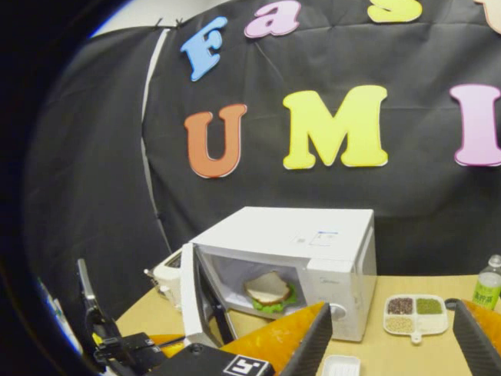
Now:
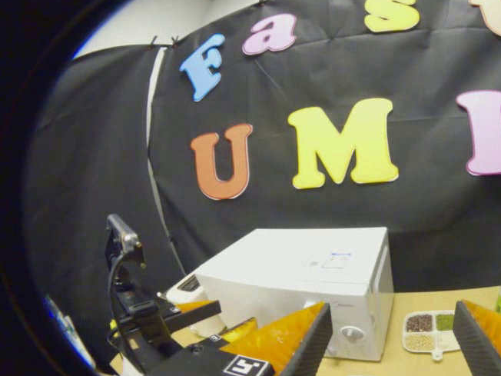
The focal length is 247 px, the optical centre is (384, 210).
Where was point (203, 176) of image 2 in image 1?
[194, 154]
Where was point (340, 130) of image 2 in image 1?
[333, 114]
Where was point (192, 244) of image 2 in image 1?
[179, 220]
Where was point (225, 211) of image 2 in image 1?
[214, 188]
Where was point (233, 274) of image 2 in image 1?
[220, 249]
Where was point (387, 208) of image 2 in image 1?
[374, 192]
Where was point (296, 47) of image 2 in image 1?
[298, 32]
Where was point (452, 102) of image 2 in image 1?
[445, 94]
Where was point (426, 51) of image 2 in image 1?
[424, 43]
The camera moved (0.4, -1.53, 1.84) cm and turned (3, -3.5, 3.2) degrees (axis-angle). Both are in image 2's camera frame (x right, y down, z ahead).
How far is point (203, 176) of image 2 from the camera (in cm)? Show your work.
In image 1: (194, 154)
Lens distortion: too large to triangulate
Depth ≈ 80.3 cm
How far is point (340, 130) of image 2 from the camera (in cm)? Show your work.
In image 1: (333, 114)
Lens distortion: too large to triangulate
Depth ≈ 74.8 cm
